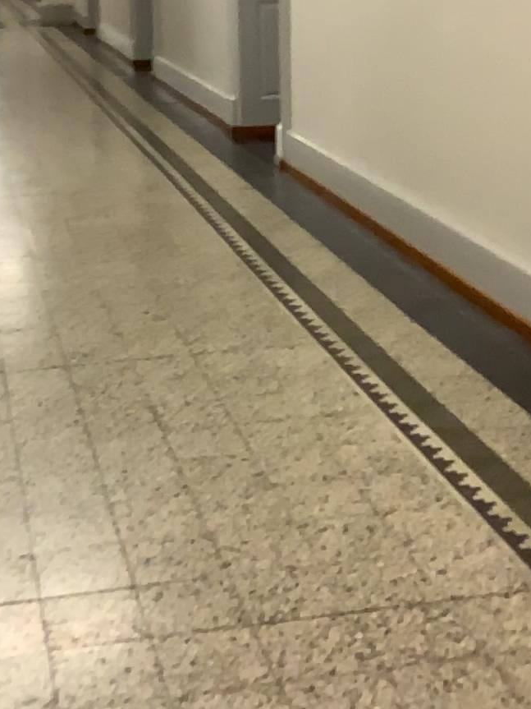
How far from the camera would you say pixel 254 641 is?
2599mm

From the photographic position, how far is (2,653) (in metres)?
2.55

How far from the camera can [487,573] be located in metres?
2.85

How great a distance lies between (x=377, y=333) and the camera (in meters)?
4.38

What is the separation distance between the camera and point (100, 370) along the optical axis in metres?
4.03

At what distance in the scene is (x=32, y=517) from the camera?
3.10 meters

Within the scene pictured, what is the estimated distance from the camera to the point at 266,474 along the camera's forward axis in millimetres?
3314

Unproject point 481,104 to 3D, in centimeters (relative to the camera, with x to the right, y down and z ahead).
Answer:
(74, -86, 447)

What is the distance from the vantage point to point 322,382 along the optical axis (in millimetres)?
3927

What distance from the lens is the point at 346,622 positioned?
2.66 m
